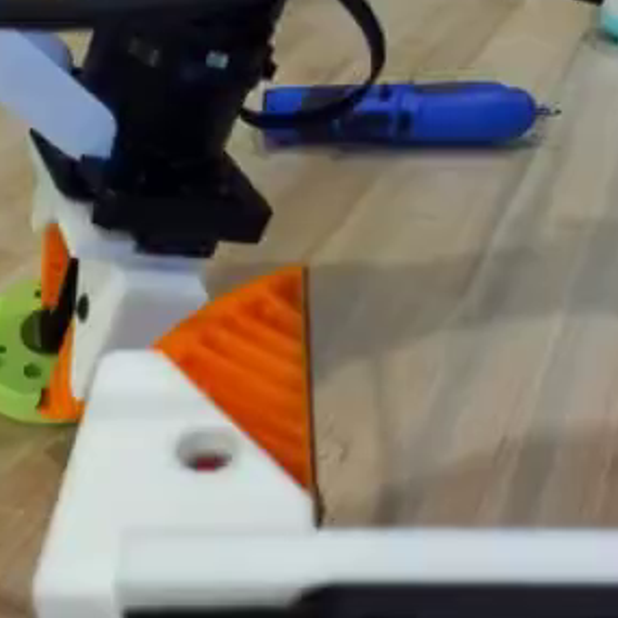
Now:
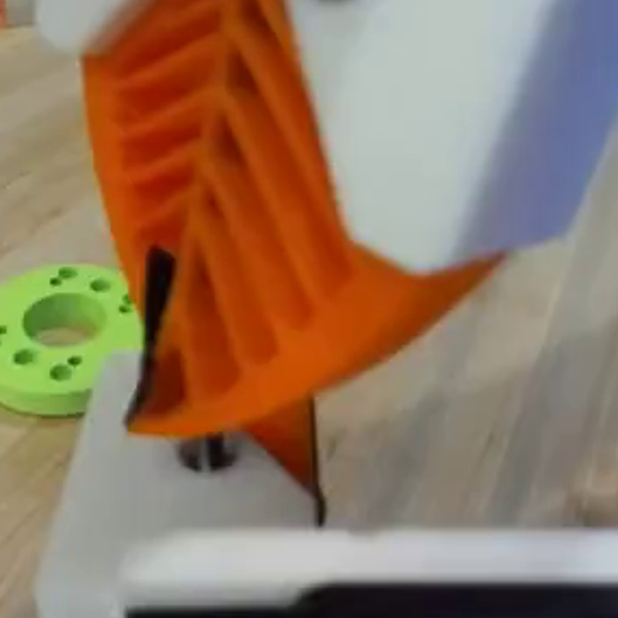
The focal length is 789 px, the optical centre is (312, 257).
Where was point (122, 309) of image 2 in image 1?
hidden
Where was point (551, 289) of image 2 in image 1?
[563, 290]
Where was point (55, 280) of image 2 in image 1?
hidden
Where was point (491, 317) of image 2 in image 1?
[502, 319]
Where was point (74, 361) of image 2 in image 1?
hidden
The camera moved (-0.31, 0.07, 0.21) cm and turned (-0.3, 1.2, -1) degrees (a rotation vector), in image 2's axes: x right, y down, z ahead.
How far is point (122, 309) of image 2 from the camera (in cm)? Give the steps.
Same point in image 1: hidden, so can't triangulate
Depth ≈ 38.2 cm
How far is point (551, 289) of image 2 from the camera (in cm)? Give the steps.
Same point in image 1: (563, 290)
Lens distortion: small
With the camera's turn undone = (563, 290) rotated by (0.3, -1.2, 1) degrees = (544, 290)
Disparity in x = 544 − 551 = -7 px, too small to triangulate
Depth ≈ 46.6 cm
